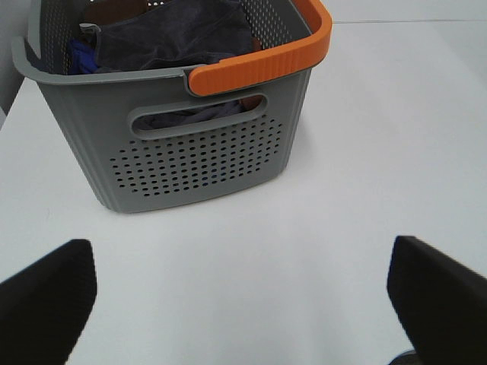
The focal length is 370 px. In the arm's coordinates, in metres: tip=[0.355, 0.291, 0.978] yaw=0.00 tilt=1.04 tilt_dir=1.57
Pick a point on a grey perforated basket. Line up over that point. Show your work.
Grey perforated basket: at (198, 152)
Spot straight below the gripper: below the image
Offset right in the image ≈ -0.038 m
Offset up in the image ≈ 0.184 m
Image right, in the arm's axes = (cos(yaw), sin(yaw)) = (cos(0.00), sin(0.00)) = (1.000, 0.000)
Image up, in the arm's axes = (-sin(yaw), cos(yaw)) = (0.000, 1.000)
Move = offset right · image right + offset up · image up = -0.038 · (1.000, 0.000) + 0.184 · (0.000, 1.000) = (-0.038, 0.184) m
Goal = tip + move = (0.355, 0.291) + (-0.038, 0.184) = (0.317, 0.475) m
Length of the move = √((-0.038)² + 0.184²) = 0.188 m
Lined up before moving (within 0.02 m)? 0.188 ≥ 0.02, so no
